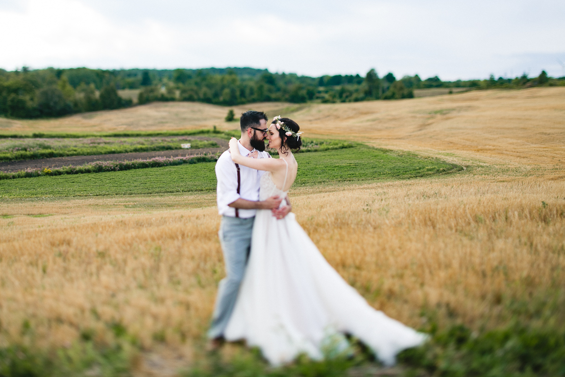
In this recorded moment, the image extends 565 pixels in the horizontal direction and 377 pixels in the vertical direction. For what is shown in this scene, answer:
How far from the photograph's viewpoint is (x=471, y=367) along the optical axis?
3.25 metres

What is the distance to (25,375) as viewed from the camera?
3.35m

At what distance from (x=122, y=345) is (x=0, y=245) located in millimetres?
6808

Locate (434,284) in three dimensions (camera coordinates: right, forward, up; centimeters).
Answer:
(205, 470, -130)

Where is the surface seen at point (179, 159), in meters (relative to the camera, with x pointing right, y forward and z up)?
(-10.43, 35.06, 2.97)

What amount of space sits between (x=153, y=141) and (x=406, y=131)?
3787cm

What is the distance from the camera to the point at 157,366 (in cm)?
332

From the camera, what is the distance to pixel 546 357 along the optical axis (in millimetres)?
3342

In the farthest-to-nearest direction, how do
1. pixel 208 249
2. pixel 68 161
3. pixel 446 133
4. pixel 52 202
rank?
pixel 446 133, pixel 68 161, pixel 52 202, pixel 208 249

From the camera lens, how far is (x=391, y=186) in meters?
19.5

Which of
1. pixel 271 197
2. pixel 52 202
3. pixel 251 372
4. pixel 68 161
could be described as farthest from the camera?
pixel 68 161

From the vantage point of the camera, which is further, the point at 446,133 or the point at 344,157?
the point at 446,133

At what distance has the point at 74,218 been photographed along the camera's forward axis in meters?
13.6

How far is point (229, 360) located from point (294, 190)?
18.6 metres

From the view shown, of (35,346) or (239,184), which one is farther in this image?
(239,184)

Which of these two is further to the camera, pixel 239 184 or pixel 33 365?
pixel 239 184

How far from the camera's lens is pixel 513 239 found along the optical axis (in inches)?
247

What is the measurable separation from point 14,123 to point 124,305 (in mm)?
91345

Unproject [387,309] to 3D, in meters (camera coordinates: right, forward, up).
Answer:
(1.28, 4.23, -1.47)

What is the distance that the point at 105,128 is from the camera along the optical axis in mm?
75500

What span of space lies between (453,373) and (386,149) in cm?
3691

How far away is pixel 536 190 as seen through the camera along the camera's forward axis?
41.0ft

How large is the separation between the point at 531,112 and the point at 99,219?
56.5m
